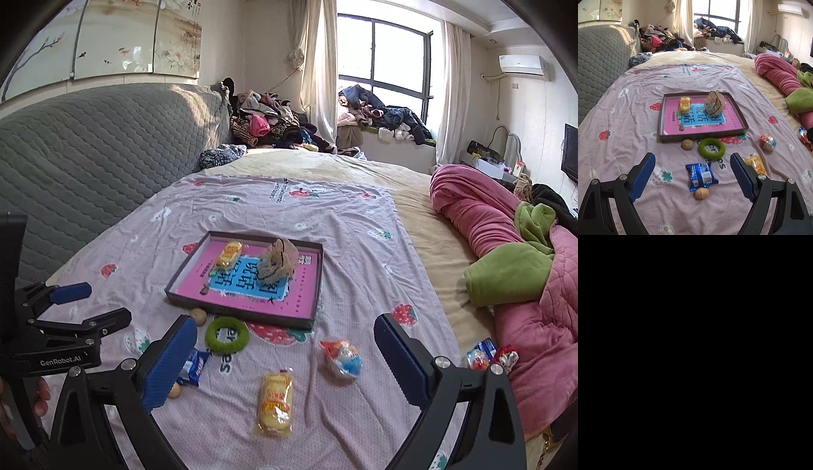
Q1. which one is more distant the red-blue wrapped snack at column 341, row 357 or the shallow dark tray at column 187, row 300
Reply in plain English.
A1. Of the red-blue wrapped snack at column 341, row 357 and the shallow dark tray at column 187, row 300, the camera is farther from the shallow dark tray.

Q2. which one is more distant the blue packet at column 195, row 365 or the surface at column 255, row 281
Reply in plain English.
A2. Of the blue packet at column 195, row 365 and the surface at column 255, row 281, the camera is farther from the surface at column 255, row 281.

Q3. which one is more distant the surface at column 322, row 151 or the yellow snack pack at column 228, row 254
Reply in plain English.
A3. Of the surface at column 322, row 151 and the yellow snack pack at column 228, row 254, the camera is farther from the surface at column 322, row 151.

